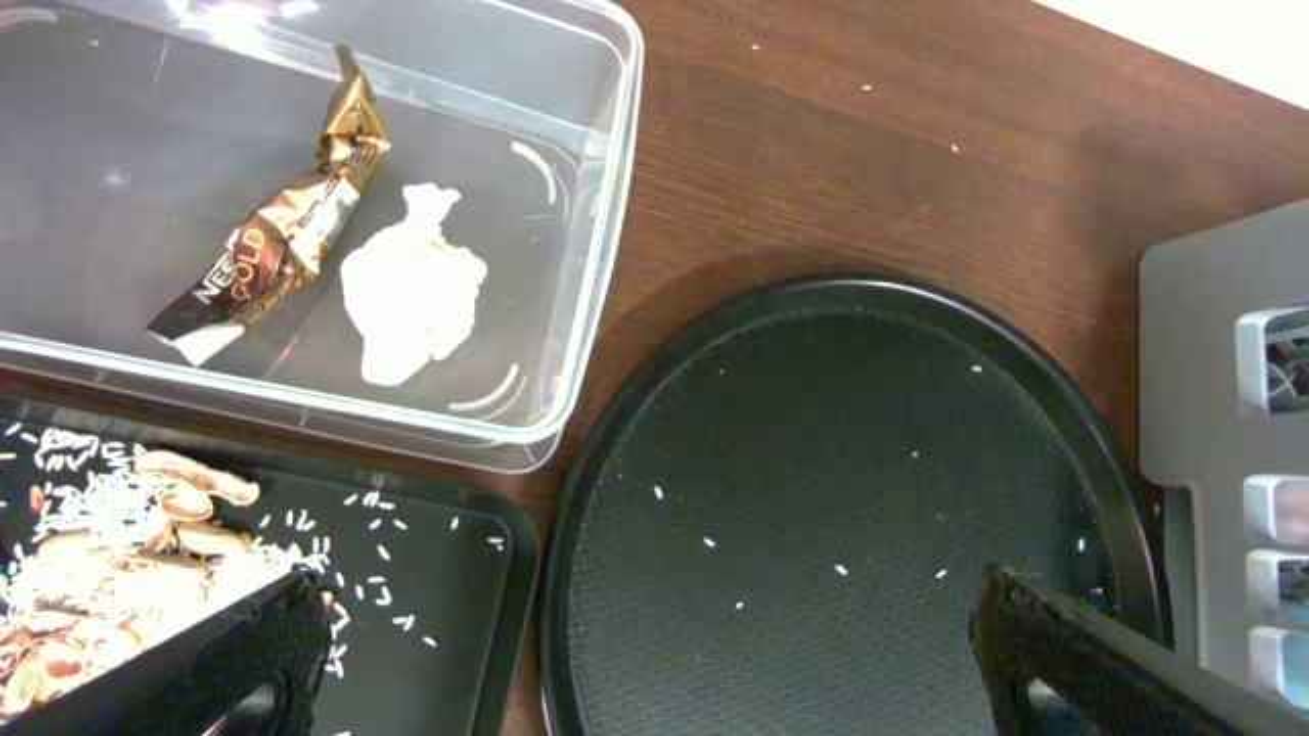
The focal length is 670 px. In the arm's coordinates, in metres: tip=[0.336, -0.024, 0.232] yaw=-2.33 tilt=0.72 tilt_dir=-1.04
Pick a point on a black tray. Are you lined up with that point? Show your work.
Black tray: at (870, 446)
Spot straight below the gripper: (532, 546)
Gap right in the picture ≈ 0.187 m
Gap up in the picture ≈ 0.056 m
Picture right, in the arm's axes = (cos(yaw), sin(yaw)) = (cos(-2.33), sin(-2.33)) = (-0.688, -0.725)
Picture up, in the arm's axes = (-sin(yaw), cos(yaw)) = (0.725, -0.688)
Move = gap right · picture right + gap up · picture up = 0.187 · (-0.688, -0.725) + 0.056 · (0.725, -0.688) = (-0.088, -0.174) m
Target = tip + move = (0.336, -0.024) + (-0.088, -0.174) = (0.248, -0.198) m
Length of the move = √((-0.088)² + (-0.174)²) = 0.195 m
Lined up (within 0.02 m)? 0.195 ≥ 0.02, so no
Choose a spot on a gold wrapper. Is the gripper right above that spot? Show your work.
Gold wrapper: at (283, 236)
Spot straight below the gripper: (532, 546)
Gap right in the picture ≈ -0.120 m
Gap up in the picture ≈ 0.134 m
Picture right, in the arm's axes = (cos(yaw), sin(yaw)) = (cos(-2.33), sin(-2.33)) = (-0.688, -0.725)
Picture up, in the arm's axes = (-sin(yaw), cos(yaw)) = (0.725, -0.688)
Move = gap right · picture right + gap up · picture up = -0.120 · (-0.688, -0.725) + 0.134 · (0.725, -0.688) = (0.180, -0.005) m
Target = tip + move = (0.336, -0.024) + (0.180, -0.005) = (0.516, -0.029) m
Length of the move = √(0.180² + (-0.005)²) = 0.180 m
Lined up (within 0.02 m)? 0.180 ≥ 0.02, so no
